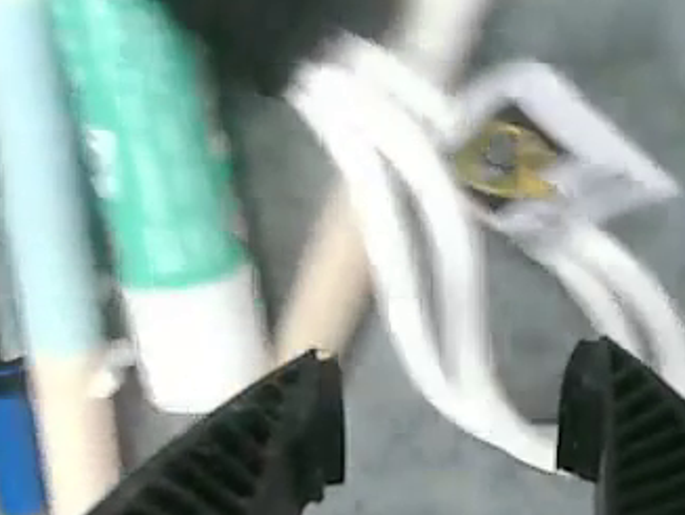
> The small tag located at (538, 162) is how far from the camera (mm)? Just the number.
136
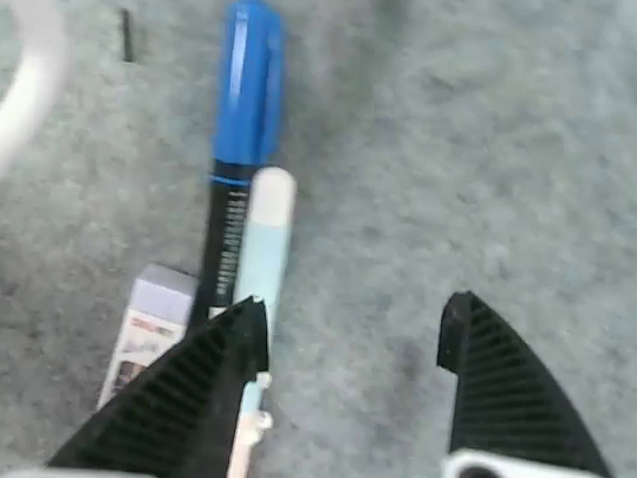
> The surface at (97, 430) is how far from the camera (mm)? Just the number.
85
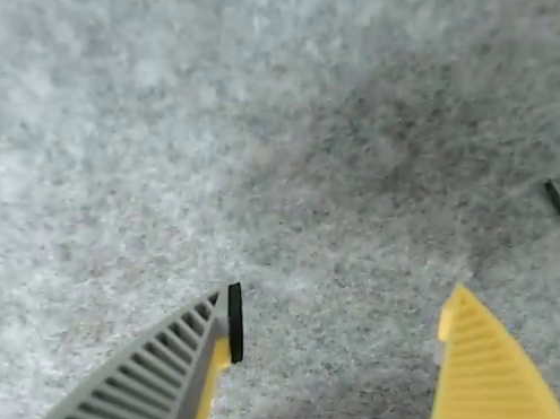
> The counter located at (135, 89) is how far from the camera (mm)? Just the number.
102
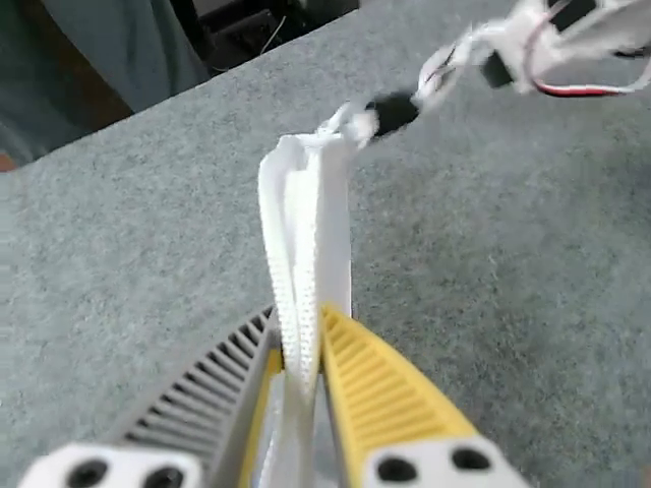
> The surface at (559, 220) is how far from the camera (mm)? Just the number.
375
